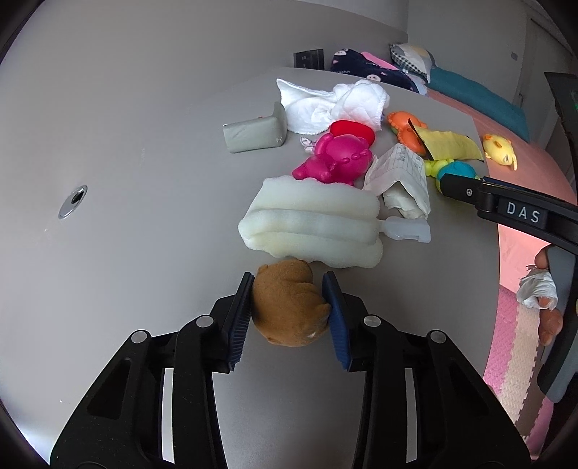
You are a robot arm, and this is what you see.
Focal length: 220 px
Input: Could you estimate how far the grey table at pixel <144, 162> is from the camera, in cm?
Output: 22.7 centimetres.
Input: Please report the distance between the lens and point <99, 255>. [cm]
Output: 14.5 centimetres.
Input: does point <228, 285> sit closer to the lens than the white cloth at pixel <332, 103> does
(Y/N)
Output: Y.
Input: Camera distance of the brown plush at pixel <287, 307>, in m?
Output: 0.091 metres.
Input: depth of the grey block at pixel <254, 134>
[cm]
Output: 19.9 centimetres.
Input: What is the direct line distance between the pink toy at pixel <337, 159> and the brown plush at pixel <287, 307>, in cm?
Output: 11.0 centimetres.
